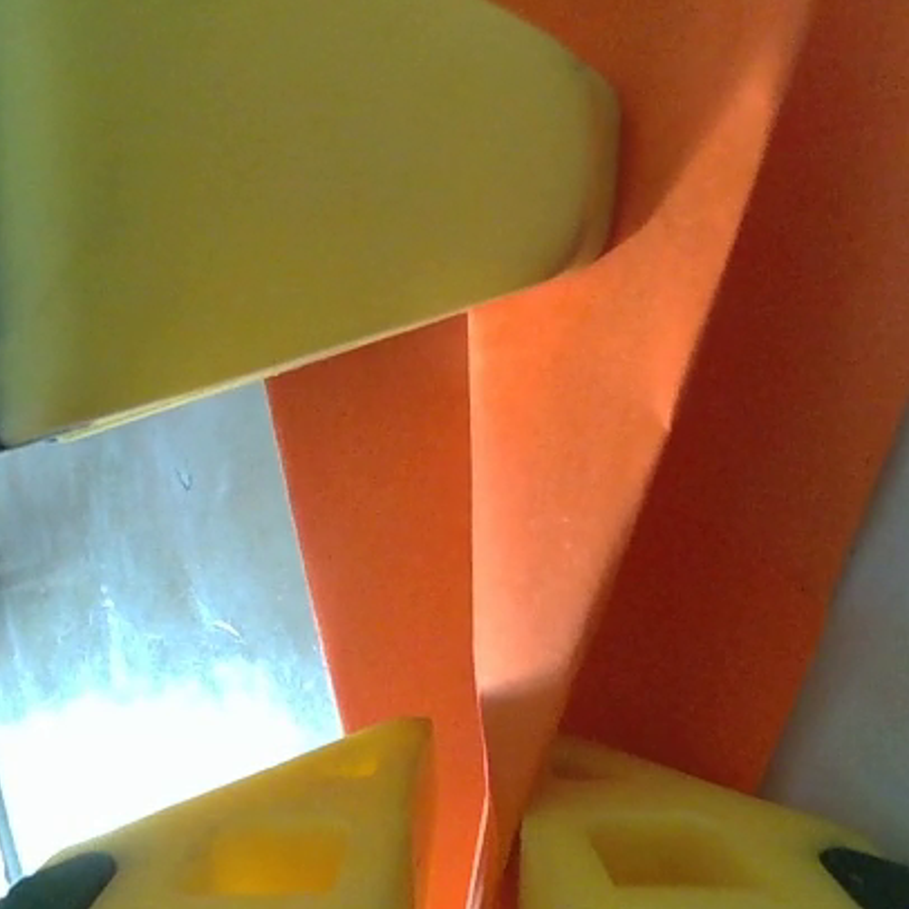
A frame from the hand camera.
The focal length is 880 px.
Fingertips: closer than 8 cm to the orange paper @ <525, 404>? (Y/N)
Y
